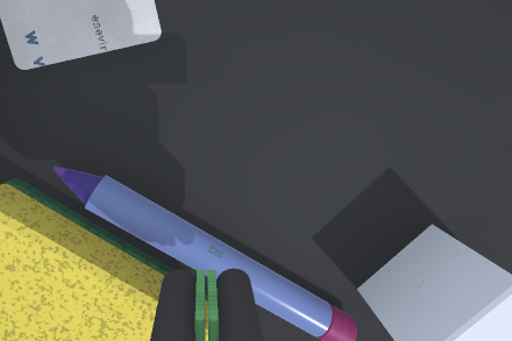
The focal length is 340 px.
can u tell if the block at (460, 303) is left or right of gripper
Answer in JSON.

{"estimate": "right"}

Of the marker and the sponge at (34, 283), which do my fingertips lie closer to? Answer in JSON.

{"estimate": "marker"}

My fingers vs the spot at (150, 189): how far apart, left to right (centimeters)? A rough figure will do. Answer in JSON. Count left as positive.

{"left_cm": 2}

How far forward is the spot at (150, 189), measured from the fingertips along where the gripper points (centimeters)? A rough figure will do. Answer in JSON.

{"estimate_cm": 4}

